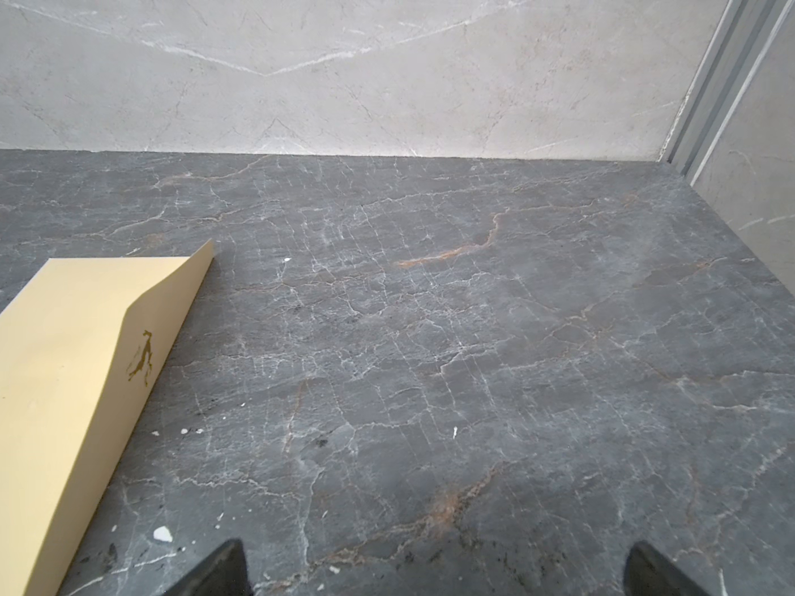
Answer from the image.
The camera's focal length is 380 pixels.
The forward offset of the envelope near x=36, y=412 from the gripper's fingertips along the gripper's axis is 9.9 cm.
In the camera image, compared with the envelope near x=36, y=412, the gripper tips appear lower.
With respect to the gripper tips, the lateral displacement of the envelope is 20.3 cm to the left.
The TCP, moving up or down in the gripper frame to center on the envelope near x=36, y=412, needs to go 3.1 cm down.
